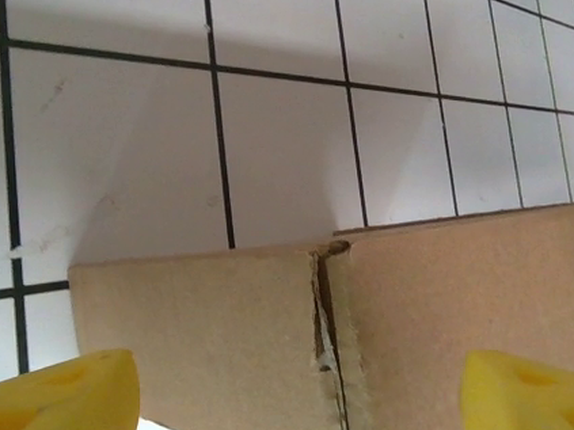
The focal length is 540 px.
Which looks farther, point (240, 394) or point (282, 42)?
point (282, 42)

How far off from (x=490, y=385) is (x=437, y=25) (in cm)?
38.2

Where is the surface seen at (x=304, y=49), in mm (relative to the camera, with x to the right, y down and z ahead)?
(11, -100, 318)

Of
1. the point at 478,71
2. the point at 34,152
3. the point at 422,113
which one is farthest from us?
the point at 478,71

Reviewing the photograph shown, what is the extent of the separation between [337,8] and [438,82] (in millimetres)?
110

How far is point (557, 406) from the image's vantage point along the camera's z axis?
0.07 m

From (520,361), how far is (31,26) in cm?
22.2

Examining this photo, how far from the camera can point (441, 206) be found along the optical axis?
388mm

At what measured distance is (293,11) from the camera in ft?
1.03

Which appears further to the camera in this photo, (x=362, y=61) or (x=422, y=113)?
(x=422, y=113)

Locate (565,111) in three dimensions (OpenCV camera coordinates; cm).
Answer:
(28.7, -10.6, 54.3)

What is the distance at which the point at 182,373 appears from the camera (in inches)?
6.25

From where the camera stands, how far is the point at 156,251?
9.72 inches

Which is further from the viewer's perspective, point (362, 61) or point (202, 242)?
point (362, 61)

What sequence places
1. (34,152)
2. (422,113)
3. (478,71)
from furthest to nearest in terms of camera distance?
(478,71)
(422,113)
(34,152)

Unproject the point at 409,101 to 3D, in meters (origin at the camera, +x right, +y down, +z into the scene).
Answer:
(0.087, -0.081, 0.378)

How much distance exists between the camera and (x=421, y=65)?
39.1 cm

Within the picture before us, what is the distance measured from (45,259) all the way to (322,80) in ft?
0.62

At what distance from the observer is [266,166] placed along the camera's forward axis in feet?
0.96

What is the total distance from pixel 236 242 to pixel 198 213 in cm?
2.6

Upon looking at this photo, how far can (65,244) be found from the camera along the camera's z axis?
8.73 inches

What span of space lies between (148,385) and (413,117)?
0.27 m

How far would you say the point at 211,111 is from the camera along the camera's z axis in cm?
27.2
